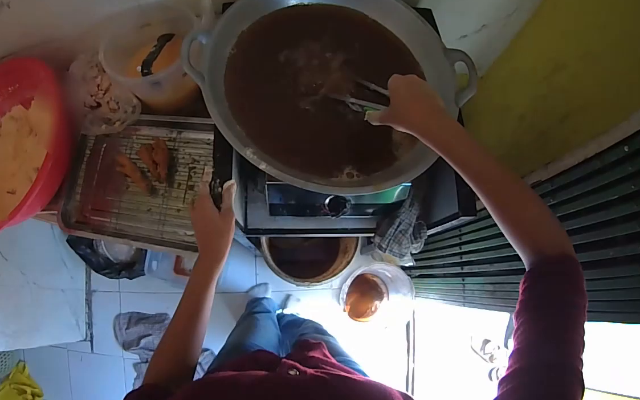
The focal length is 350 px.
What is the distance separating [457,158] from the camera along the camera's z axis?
383 mm

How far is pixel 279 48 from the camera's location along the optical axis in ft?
1.897

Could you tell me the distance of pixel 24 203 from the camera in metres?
0.493

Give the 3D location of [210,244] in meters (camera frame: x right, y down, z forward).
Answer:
(-0.150, 0.062, 0.469)

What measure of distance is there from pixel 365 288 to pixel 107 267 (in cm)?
101.7

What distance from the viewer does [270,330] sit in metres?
0.810

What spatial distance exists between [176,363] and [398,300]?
113.7cm

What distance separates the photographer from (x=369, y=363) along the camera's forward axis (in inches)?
52.22

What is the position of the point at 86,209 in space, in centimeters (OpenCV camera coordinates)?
(-51.5, 2.3, 65.7)

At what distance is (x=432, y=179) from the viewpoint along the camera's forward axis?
0.684 m

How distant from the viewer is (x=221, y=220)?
484 millimetres

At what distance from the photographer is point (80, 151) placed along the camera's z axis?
2.174 feet

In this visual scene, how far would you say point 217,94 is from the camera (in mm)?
530

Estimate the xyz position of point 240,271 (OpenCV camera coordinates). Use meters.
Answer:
(-0.304, 0.279, 1.325)

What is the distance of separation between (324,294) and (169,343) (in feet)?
3.306

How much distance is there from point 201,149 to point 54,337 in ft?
3.237

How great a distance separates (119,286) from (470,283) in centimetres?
131.8
